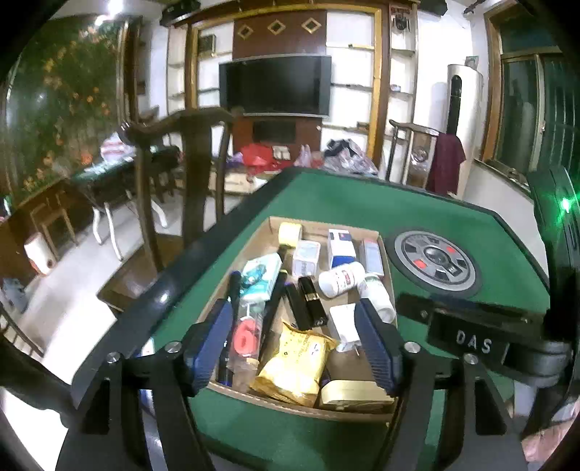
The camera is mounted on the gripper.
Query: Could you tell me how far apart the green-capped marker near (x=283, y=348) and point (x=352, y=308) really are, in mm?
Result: not in the image
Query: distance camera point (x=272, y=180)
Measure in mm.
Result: 666 mm
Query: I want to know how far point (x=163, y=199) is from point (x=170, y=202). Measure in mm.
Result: 118 mm
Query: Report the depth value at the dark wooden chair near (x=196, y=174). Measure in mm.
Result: 471 mm
